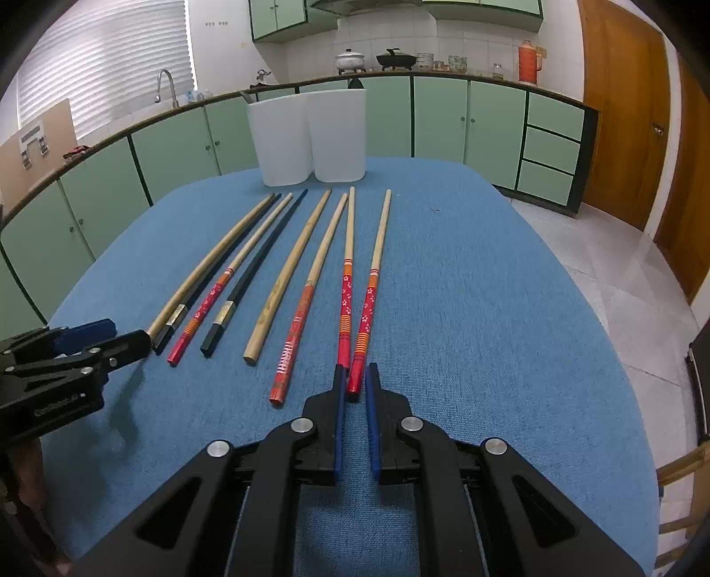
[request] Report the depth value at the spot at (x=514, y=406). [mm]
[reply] 105 mm
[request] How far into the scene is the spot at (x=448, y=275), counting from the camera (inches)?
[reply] 6.9 in
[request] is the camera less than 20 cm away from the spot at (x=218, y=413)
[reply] yes
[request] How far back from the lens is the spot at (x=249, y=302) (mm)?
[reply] 170 mm
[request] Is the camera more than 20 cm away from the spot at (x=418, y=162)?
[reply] yes
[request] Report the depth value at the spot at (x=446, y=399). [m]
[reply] 0.114 m
